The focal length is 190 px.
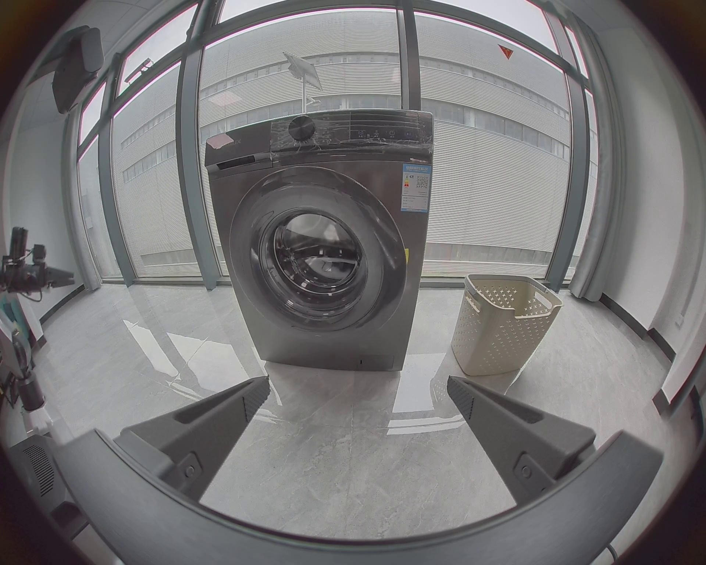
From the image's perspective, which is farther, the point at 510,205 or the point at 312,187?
the point at 510,205

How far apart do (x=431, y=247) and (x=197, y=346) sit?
5.089 feet

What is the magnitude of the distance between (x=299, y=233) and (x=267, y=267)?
144 mm

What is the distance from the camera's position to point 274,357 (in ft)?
2.327

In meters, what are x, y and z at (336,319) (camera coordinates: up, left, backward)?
(-0.122, 0.056, -0.593)

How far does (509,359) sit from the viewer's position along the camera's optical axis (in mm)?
593

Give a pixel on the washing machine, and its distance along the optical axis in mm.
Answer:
(324, 235), 496 mm

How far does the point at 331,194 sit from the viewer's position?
0.428 meters

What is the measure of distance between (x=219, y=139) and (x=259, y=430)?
0.863 metres

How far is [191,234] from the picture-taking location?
3.619 ft

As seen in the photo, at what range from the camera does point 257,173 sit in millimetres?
402

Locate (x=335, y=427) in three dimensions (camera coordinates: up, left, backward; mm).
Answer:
(-467, 59, -512)

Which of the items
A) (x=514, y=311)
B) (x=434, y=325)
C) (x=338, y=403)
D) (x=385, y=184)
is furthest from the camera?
(x=434, y=325)

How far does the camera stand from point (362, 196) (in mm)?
423

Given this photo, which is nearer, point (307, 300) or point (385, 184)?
point (385, 184)

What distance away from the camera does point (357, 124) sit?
13.45 inches

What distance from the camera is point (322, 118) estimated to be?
1.108ft

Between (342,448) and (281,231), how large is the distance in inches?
25.76
